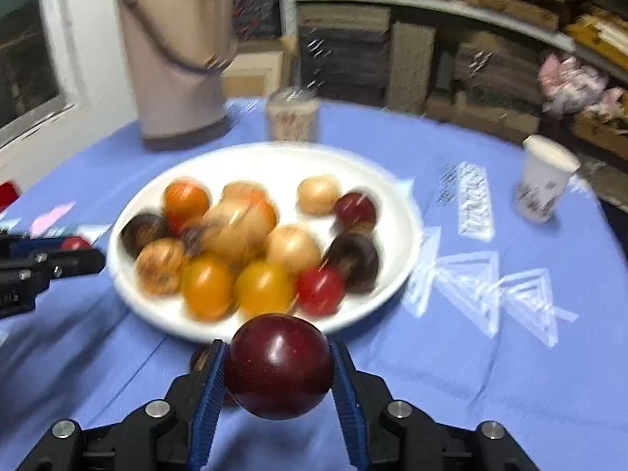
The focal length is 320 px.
How much is the width of the dark red plum at (279, 365)? No need to be exact. Say it as you would aloud.
Thirty-eight millimetres

What's the z-distance of the dark red plum at (279, 365) from the camera? No need to be exact. Say it as you would aloud.
Ninety-eight millimetres

